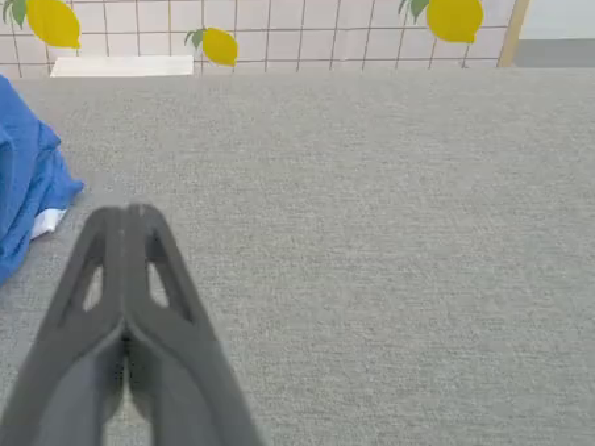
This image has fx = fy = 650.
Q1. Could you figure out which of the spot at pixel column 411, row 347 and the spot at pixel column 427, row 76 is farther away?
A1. the spot at pixel column 427, row 76

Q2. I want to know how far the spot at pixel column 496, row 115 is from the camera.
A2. 44.8 centimetres

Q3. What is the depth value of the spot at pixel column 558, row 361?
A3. 29.4 centimetres

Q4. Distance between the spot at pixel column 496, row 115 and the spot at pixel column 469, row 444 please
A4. 24.6 centimetres

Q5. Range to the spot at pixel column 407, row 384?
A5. 27.5 centimetres

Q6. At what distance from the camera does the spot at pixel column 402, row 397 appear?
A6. 27.0 centimetres

